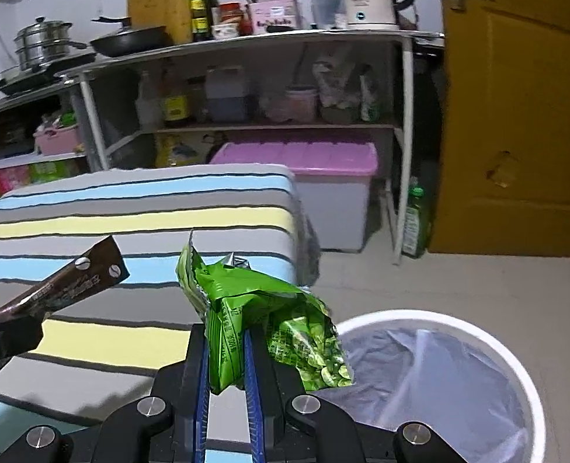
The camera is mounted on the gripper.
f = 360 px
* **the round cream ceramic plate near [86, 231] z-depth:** Round cream ceramic plate not visible
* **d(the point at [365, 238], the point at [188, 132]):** 0.8 m
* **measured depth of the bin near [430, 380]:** 0.3 m
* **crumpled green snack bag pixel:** [255, 316]
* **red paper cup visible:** No
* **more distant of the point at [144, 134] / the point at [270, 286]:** The point at [144, 134]
